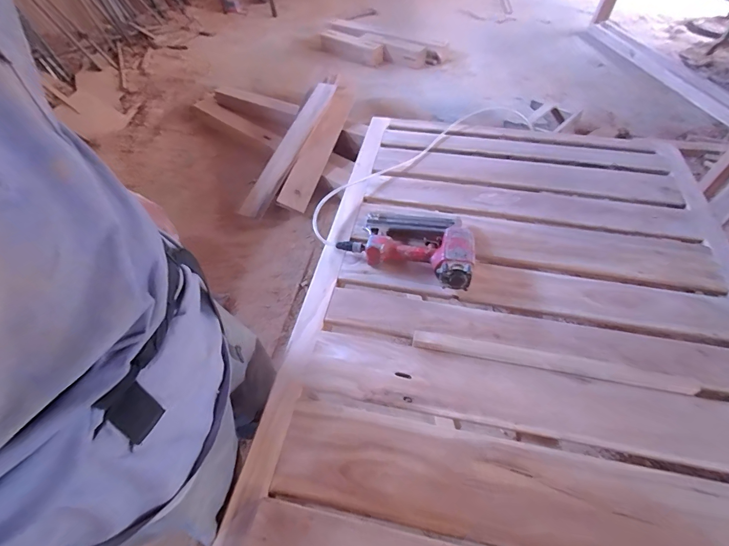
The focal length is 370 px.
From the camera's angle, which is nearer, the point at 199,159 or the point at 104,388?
the point at 104,388

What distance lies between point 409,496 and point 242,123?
88.50 inches

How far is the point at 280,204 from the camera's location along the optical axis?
1815mm

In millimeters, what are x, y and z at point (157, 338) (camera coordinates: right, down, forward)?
(-174, 55, 315)

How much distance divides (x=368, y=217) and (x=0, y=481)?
0.832m

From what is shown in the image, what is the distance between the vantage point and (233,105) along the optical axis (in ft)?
7.666

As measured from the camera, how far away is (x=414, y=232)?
92.9 centimetres

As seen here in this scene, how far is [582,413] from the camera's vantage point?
0.668m

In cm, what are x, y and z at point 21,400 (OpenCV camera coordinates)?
(-19.3, 7.1, 21.0)

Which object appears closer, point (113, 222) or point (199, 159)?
point (113, 222)

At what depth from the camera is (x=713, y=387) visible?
0.693m

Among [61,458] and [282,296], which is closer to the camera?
[61,458]

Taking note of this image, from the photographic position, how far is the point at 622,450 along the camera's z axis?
2.075 ft

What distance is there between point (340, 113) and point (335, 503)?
1947mm

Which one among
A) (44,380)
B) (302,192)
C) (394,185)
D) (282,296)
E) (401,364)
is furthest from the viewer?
(302,192)

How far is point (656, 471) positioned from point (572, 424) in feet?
0.438

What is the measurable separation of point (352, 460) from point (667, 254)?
89.6cm

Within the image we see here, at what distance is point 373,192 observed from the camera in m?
1.077

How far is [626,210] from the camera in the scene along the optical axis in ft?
3.360

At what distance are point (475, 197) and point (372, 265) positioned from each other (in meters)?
0.393

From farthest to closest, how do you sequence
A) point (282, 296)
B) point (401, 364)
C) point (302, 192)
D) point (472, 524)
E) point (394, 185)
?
point (302, 192) > point (282, 296) > point (394, 185) > point (401, 364) > point (472, 524)

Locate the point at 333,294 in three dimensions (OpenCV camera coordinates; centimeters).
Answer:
(-7.2, 4.8, 85.4)

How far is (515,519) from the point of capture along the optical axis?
0.574 meters
